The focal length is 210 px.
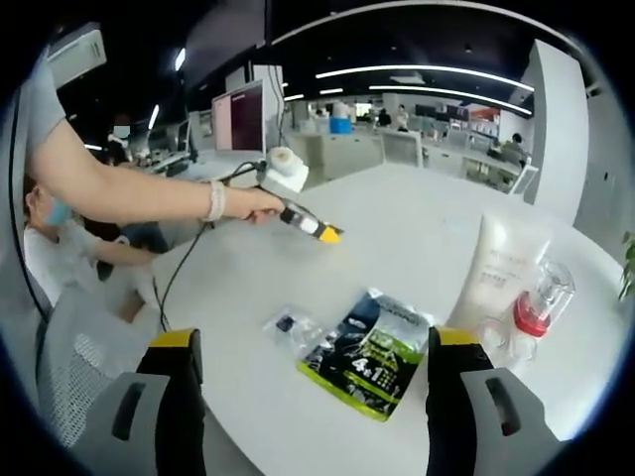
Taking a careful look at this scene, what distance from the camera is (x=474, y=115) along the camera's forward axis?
2.933 m

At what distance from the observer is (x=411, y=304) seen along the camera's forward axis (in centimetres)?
27.0

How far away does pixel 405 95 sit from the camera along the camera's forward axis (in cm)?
377.4

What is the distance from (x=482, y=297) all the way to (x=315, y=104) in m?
5.315

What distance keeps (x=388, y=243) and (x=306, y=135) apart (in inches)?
124.47

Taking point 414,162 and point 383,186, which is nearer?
point 383,186

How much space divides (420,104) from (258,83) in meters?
4.929

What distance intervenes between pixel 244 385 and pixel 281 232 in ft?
1.102

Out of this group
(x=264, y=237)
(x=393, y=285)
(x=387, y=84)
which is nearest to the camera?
(x=393, y=285)

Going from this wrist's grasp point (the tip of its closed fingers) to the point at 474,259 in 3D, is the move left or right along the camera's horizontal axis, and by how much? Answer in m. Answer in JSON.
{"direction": "right", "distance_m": 0.105}

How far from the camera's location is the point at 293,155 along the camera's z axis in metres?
0.306

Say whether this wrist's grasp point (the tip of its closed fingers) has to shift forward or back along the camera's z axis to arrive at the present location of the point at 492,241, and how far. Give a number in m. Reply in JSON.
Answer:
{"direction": "back", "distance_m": 0.025}

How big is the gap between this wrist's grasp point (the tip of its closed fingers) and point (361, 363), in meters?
0.120

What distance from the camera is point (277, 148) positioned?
0.308 m

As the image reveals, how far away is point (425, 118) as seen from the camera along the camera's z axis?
3.731 metres

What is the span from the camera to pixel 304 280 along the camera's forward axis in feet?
1.097

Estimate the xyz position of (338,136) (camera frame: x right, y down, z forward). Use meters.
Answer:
(0.338, -1.392, 2.600)

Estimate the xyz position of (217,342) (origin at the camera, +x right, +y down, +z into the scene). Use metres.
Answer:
(-0.128, 0.138, 0.236)

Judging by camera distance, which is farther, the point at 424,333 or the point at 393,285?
the point at 393,285

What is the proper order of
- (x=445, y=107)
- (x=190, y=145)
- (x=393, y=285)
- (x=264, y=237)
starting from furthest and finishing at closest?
(x=445, y=107) → (x=190, y=145) → (x=264, y=237) → (x=393, y=285)

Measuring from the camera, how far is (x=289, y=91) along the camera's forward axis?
162.00 inches

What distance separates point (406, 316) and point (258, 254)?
11.36 inches

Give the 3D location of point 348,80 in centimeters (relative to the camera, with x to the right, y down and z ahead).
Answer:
(82.2, -372.8, 388.3)

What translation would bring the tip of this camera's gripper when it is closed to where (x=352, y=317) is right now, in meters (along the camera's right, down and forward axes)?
(0.040, 0.048, 0.133)

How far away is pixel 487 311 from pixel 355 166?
106.55 inches

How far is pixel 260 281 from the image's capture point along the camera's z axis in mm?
338

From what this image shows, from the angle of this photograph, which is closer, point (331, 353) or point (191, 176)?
point (331, 353)
